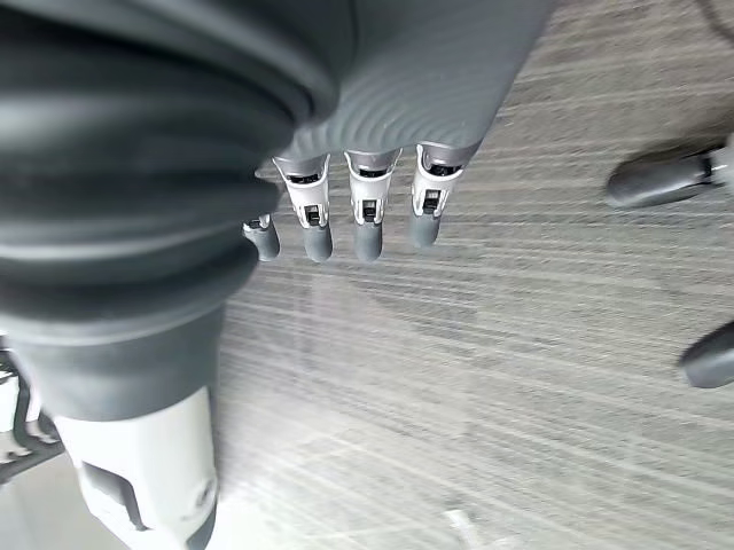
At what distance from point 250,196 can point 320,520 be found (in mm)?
1237

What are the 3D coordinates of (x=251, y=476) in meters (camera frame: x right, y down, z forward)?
(-0.328, 0.611, 1.229)

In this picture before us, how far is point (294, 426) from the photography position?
105.5cm

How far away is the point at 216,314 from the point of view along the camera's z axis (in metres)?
0.062

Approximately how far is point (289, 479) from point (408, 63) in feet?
4.052

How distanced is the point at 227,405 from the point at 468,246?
0.942m

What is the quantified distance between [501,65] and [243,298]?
1.032 meters

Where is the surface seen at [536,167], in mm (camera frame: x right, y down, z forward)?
(314, -214, 609)

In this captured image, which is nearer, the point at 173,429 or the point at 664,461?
the point at 173,429

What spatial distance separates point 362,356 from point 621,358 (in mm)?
494

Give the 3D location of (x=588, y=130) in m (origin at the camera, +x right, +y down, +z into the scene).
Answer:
(0.374, -0.258, 0.566)

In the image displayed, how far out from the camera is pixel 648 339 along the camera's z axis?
569mm

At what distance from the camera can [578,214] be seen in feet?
1.934

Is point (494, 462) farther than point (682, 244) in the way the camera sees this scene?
Yes

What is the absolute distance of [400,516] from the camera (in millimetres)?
910

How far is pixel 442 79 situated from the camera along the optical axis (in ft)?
0.237

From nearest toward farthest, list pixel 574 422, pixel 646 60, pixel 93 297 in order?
1. pixel 93 297
2. pixel 646 60
3. pixel 574 422

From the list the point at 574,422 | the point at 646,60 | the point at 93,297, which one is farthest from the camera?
the point at 574,422

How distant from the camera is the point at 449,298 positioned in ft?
2.371

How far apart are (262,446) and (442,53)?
1.251 m

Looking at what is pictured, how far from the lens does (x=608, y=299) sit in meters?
0.586

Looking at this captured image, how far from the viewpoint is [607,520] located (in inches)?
25.52
